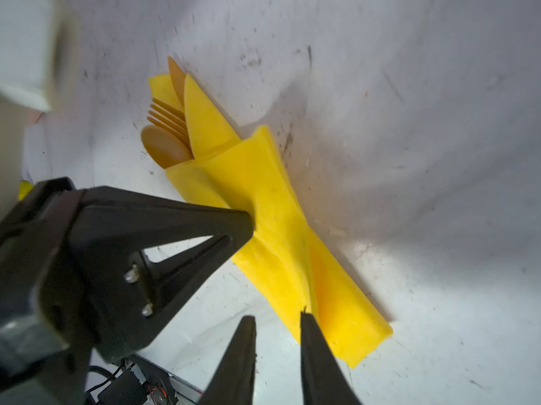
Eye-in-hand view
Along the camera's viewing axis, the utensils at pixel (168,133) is 15.1 cm out.
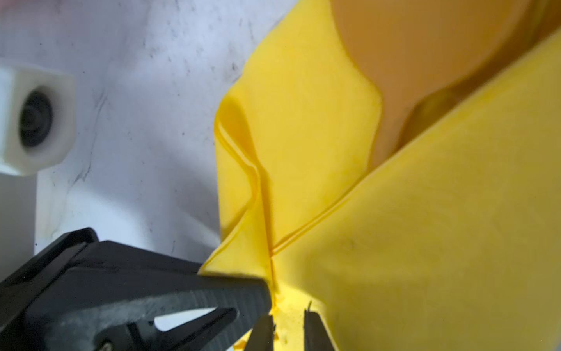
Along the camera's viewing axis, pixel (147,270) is 10.6 cm out.
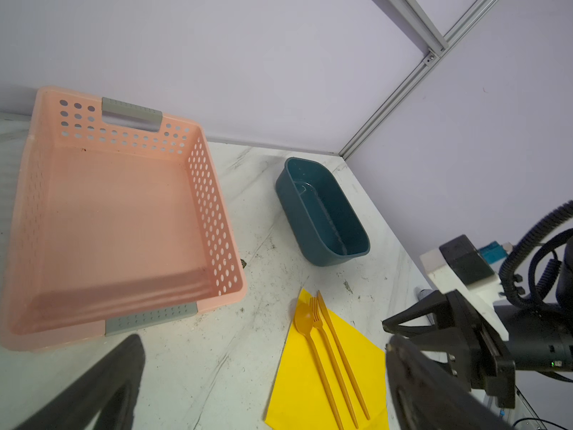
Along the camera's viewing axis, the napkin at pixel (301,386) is 35.0 cm out.
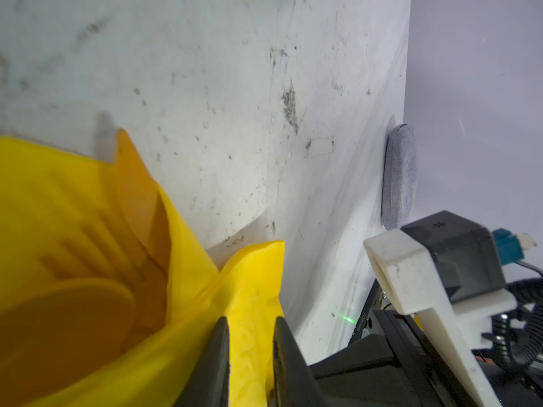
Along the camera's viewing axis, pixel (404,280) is 11.1 cm out.
